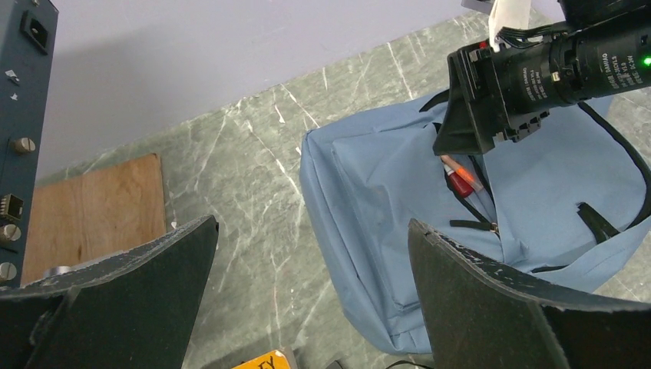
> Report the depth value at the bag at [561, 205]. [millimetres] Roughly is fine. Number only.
411
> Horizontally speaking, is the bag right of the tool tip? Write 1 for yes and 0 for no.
1
